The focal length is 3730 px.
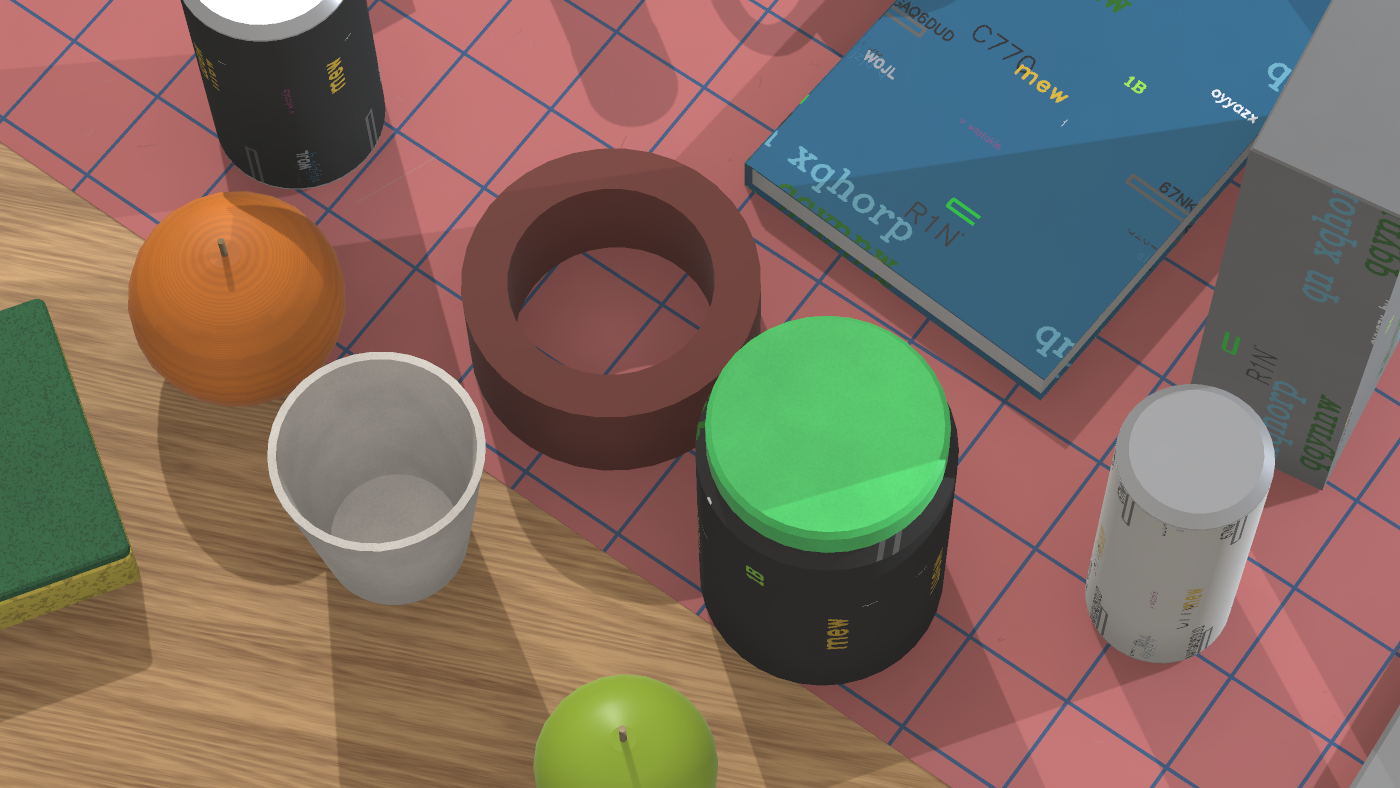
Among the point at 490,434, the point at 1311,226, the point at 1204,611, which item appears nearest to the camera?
the point at 1311,226

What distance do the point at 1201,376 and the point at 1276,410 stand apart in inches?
1.17

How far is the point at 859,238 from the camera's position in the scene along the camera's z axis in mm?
1405

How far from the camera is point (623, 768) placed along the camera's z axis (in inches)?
50.30

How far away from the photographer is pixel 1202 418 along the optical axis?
1246 mm

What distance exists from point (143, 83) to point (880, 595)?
1.260 ft

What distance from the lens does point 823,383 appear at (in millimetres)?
1250

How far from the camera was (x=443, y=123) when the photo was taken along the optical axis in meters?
1.449

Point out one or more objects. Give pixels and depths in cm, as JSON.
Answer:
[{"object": "jar", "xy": [824, 499], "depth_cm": 123.3}, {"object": "can", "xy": [1177, 521], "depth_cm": 123.4}]

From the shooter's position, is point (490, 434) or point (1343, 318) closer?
point (1343, 318)

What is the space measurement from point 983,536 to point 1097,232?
0.126 metres

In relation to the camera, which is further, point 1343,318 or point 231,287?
point 231,287

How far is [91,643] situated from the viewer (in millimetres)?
1362

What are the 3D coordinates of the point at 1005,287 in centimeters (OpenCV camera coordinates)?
(11.4, -4.0, 139.6)

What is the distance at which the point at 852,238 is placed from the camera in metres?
1.405

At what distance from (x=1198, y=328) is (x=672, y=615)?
229 mm

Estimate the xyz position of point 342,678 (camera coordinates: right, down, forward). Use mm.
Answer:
(-130, 103, 1355)

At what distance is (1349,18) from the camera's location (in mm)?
1216
